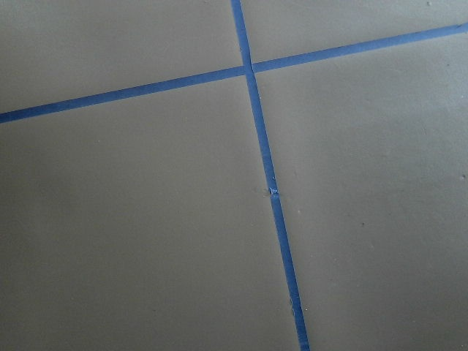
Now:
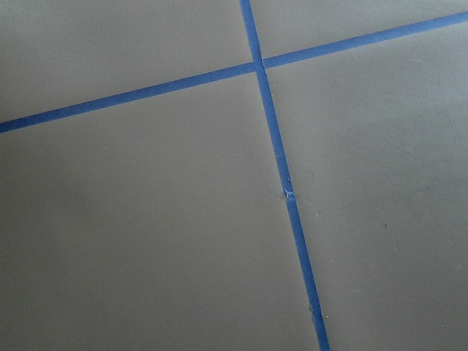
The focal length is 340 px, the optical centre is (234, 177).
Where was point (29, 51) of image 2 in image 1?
[28, 46]
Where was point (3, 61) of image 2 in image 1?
[1, 54]
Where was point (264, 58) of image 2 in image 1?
[253, 63]
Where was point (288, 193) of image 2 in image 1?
[273, 191]
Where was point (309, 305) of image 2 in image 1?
[290, 298]
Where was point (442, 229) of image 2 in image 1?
[415, 228]
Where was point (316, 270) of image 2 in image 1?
[297, 265]
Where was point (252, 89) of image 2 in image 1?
[242, 91]
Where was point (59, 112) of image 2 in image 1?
[55, 106]
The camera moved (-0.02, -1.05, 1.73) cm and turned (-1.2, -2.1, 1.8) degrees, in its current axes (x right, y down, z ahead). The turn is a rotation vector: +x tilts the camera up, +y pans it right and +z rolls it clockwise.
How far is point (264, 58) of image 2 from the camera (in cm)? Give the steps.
Same point in image 1: (253, 63)
Lens distortion: small
Without the rotation = (253, 63) rotated by (1.2, 2.1, -1.8) degrees = (262, 54)
Parallax in y = 54 − 58 = -4 px, too small to triangulate
Depth ≈ 34.3 cm
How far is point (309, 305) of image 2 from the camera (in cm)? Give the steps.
Same point in image 1: (290, 298)
Lens distortion: small
Without the rotation = (290, 298) rotated by (1.2, 2.1, -1.8) degrees = (306, 289)
Parallax in y = 289 − 305 = -16 px
Pixels from centre = 289 − 177 = 112 px
Depth = (focal length × move down − pixels from centre × move ahead) ÷ parallax = (340 × (-1.05) − 112 × 1.73) ÷ (-16) = (-357 − 193.76) ÷ (-16) = -550.76 ÷ (-16) = 34.4 cm
